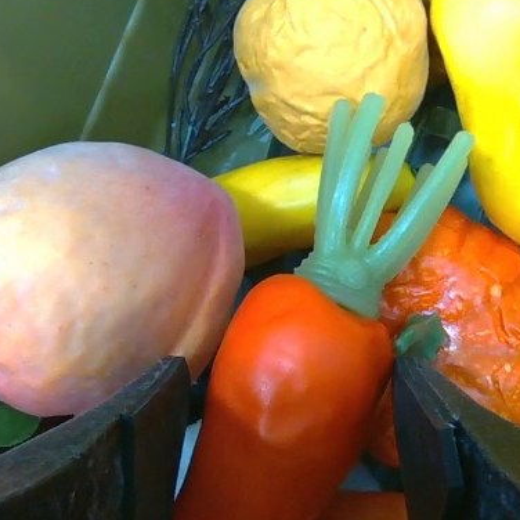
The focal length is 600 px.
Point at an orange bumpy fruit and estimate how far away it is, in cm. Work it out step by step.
Location: (329, 25)
Opposite edges: (235, 55), (428, 55)
Size in pixels = 428 - 235 = 193 px
True size ≈ 5.2 cm
Depth = focal length * true size / size in pixels = 600 * 5.2 / 193 = 16.2 cm
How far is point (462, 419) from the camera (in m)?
0.098
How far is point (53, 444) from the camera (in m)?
0.091
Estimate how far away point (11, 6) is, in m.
0.151
